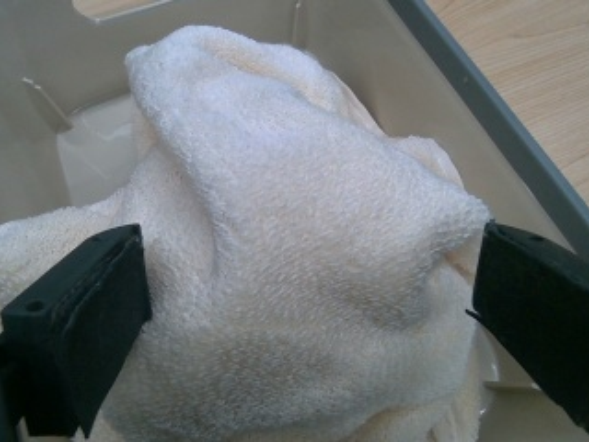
Prompt: Say the depth of point (46, 102). Measure in mm. Format: JSON
Response: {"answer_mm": 211}

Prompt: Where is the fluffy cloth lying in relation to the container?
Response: The cloth is lying bunched up inside the container.

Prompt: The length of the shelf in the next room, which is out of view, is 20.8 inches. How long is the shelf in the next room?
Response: The shelf in the next room is 20.8 inches long.

Prompt: I'm trying to figure out if the white towel at (284, 258) or point (497, 363) is closer to the camera. Which? Format: JSON
Response: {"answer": "white towel at (284, 258)"}

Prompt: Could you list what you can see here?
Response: Cream towel, beige-grey bin, wood-grain surface, two black gripper fingers

Prompt: Could you estimate how far point (564, 317) is from the camera, in mm? Format: JSON
Response: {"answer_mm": 74}

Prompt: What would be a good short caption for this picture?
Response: Gripper reaching for a crumpled towel

